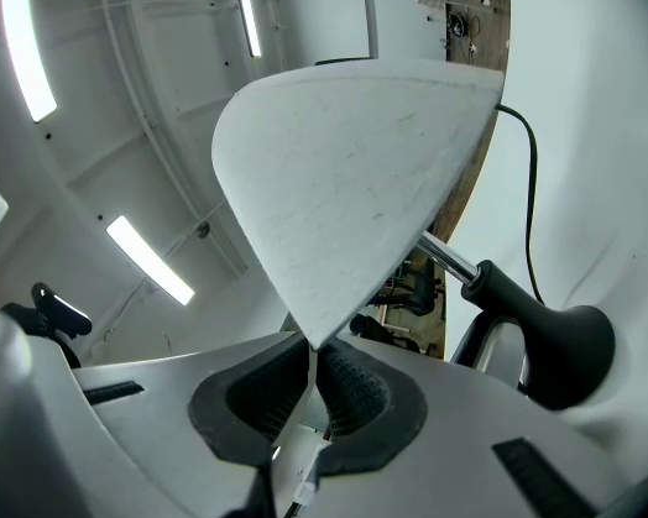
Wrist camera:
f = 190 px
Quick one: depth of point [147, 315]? about 1954 millimeters
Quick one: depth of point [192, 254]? about 2528 millimeters
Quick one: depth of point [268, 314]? about 3081 millimeters
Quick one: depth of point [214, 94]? about 1910 millimeters
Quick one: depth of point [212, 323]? about 2932 millimeters
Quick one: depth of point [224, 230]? about 2806 millimeters
